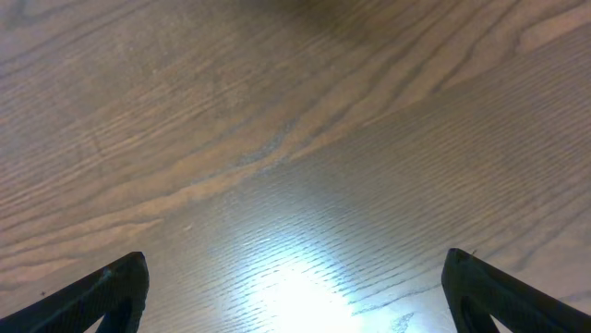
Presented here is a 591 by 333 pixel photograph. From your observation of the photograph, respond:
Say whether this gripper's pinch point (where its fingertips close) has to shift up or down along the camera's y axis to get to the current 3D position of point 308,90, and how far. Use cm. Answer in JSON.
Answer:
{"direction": "up", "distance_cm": 10.4}

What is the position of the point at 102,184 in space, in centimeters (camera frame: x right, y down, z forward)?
(-19.4, 2.0, 30.3)

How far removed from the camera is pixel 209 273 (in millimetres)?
300

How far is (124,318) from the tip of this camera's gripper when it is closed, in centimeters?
4.9

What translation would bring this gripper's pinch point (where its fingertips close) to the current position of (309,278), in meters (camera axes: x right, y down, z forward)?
(0.017, 0.075, 0.196)

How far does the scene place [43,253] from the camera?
1.036 ft

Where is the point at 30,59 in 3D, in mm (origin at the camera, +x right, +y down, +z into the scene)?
(-263, -106, 298)

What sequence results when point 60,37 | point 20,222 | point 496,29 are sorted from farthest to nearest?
point 20,222
point 60,37
point 496,29

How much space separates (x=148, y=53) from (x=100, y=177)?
133mm

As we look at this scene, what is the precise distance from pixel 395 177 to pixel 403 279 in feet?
0.322

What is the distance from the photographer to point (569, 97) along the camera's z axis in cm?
25.6

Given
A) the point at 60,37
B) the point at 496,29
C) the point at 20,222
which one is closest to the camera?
the point at 496,29

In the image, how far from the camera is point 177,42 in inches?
11.16

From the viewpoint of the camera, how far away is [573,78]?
25.4 cm

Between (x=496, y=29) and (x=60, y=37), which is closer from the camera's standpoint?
(x=496, y=29)

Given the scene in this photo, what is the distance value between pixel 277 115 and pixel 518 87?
21.3 cm

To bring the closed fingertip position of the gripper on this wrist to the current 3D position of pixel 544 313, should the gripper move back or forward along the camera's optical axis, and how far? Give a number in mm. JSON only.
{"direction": "back", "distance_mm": 36}

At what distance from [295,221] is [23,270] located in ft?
0.986

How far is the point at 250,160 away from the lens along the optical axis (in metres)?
0.286

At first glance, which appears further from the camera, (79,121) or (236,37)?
(79,121)

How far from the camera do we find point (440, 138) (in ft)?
0.881

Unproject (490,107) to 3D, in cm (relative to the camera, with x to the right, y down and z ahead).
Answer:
(17.5, -5.1, 26.2)

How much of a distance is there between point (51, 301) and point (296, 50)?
256mm

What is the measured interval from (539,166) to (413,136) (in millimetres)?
113

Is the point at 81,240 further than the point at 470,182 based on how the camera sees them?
Yes

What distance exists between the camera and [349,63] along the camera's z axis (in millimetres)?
271

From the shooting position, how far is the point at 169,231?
0.985 feet
